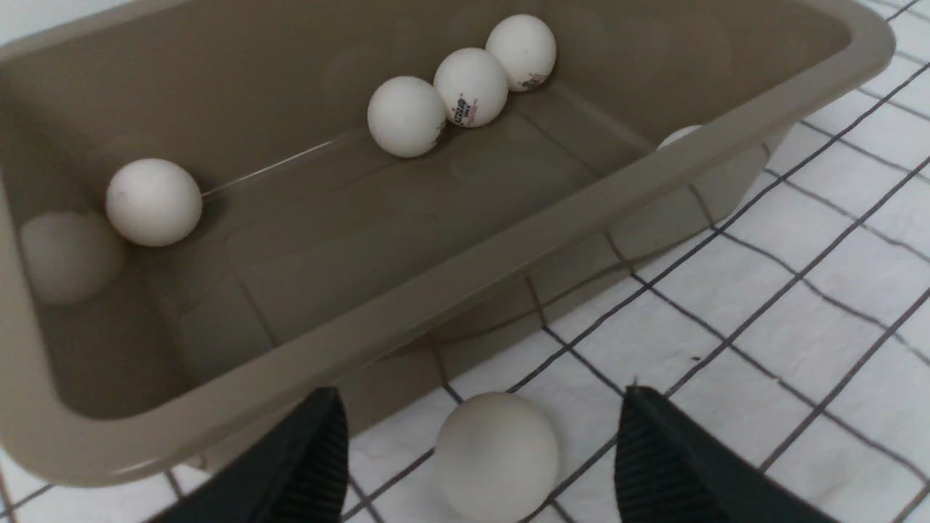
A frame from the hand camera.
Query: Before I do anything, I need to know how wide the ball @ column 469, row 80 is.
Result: about 0.04 m
